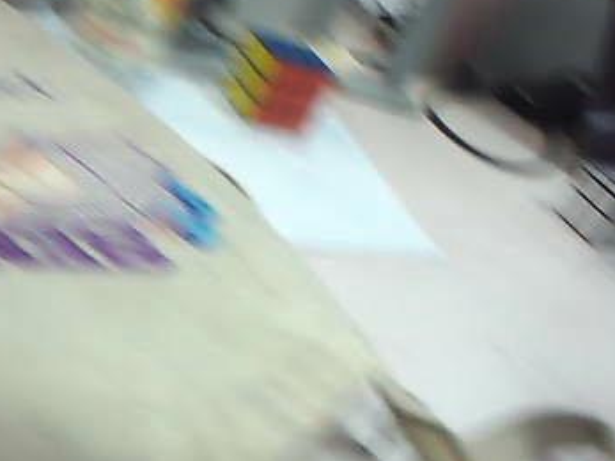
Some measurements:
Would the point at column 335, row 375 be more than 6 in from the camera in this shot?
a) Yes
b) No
a
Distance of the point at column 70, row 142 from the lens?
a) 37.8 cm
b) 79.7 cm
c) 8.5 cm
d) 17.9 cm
a
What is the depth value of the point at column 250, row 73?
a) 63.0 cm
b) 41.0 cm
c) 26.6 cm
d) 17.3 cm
a
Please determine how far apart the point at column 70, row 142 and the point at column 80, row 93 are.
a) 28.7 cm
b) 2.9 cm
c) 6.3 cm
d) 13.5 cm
c
